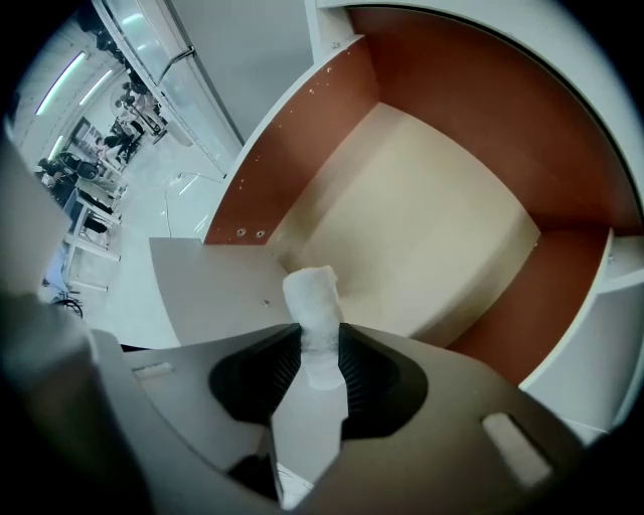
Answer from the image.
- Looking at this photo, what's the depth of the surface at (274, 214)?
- About 7.5in
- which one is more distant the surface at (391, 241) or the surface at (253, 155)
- The surface at (391, 241)
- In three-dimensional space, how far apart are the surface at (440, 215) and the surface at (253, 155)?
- About 7.5in
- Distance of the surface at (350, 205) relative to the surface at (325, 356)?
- About 6.0in
